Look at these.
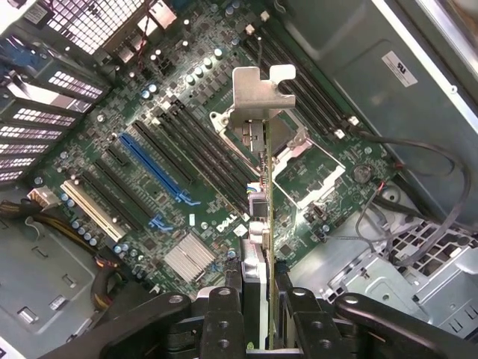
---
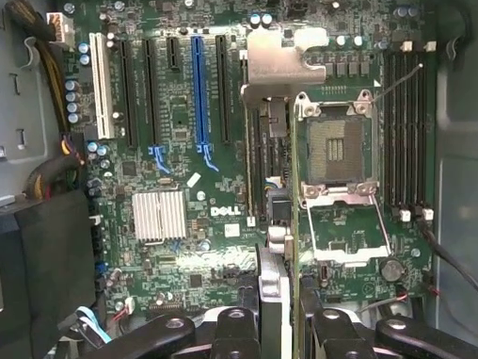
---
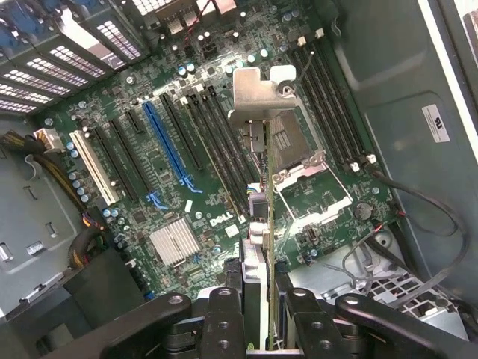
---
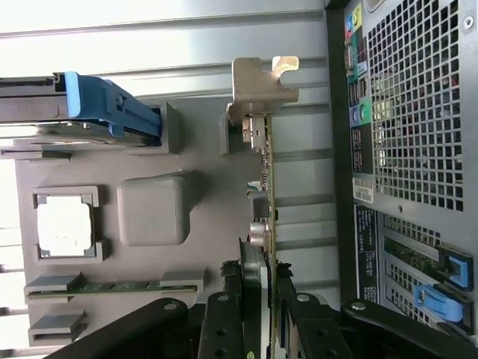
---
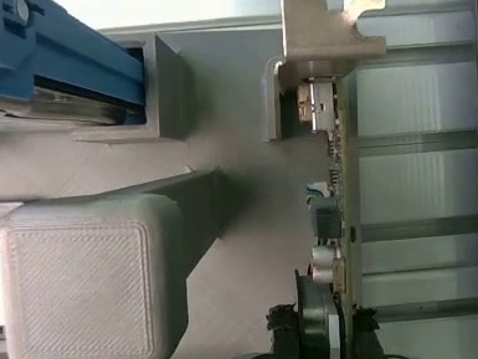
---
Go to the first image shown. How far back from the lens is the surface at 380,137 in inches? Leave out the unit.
11.4
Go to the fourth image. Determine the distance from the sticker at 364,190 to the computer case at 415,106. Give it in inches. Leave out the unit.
3.4
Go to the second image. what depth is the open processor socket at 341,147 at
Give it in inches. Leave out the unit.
12.8
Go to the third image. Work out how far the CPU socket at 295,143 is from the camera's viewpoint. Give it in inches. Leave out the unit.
12.9
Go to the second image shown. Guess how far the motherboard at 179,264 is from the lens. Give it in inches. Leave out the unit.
13.4
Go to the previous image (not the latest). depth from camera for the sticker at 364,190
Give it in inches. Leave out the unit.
9.5
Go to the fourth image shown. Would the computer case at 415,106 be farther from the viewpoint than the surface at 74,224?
No.
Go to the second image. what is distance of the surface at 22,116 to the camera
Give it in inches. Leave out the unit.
10.7
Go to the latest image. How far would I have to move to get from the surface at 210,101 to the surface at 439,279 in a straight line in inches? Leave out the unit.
5.3
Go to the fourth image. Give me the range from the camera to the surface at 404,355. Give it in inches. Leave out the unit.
3.3
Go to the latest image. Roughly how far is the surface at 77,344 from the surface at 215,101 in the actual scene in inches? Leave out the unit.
6.0
